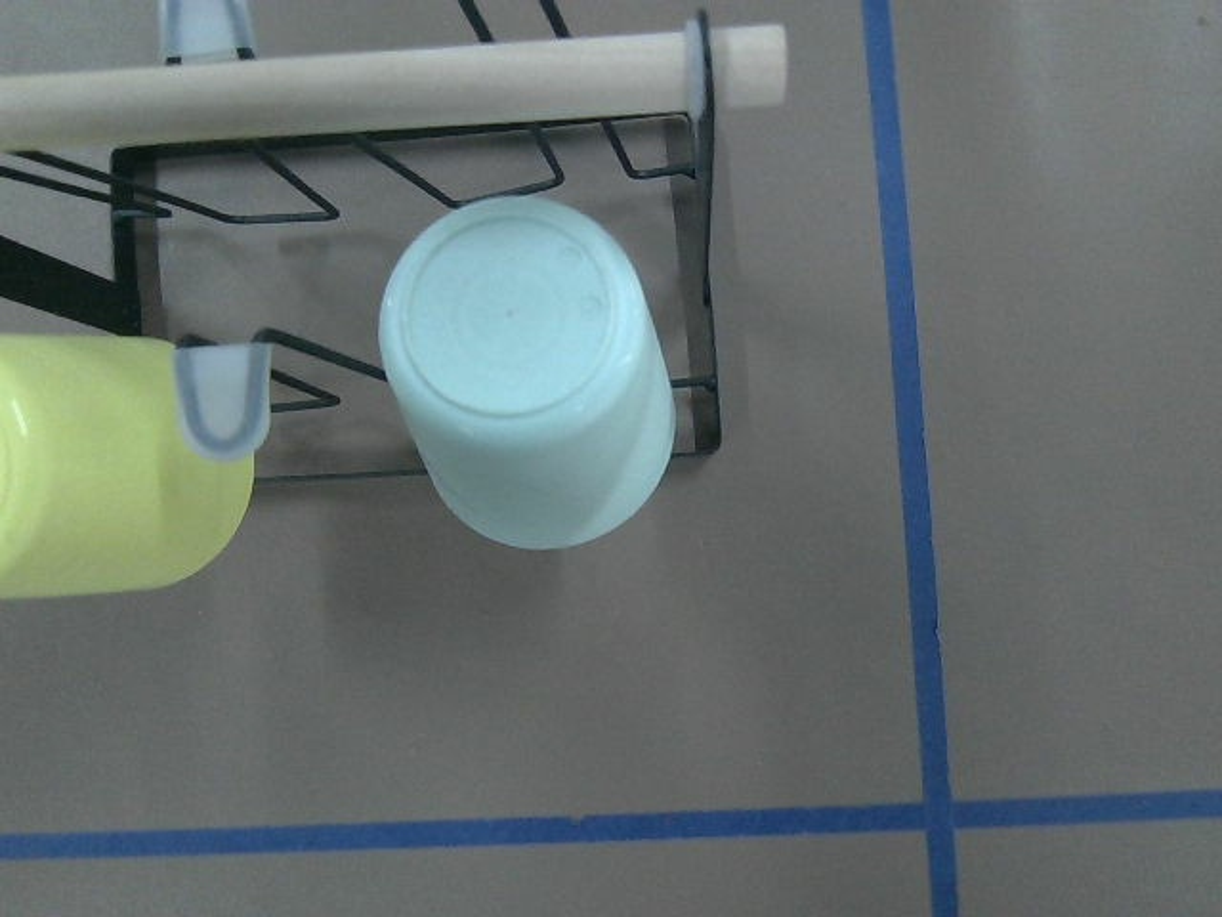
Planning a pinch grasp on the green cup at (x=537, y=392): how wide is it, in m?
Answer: 0.058 metres
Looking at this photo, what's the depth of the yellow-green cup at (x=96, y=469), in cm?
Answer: 20.5 centimetres
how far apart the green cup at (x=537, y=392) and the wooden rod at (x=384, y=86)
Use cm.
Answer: 6.6 centimetres
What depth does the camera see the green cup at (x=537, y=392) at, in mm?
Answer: 185 millimetres
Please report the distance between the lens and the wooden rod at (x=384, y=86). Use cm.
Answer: 17.2 centimetres
